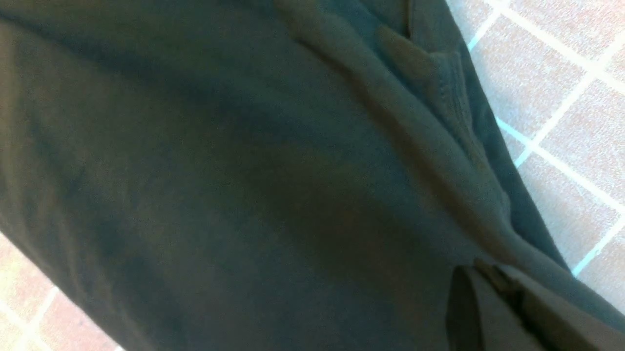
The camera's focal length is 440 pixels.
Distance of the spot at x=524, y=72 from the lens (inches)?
About 7.4in

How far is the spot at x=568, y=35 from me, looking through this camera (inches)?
About 7.3in

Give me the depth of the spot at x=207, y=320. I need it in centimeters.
About 21.1cm

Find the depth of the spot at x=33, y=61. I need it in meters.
About 0.223m

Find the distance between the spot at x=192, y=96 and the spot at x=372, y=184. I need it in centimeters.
About 9.4cm

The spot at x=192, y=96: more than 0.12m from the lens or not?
Yes

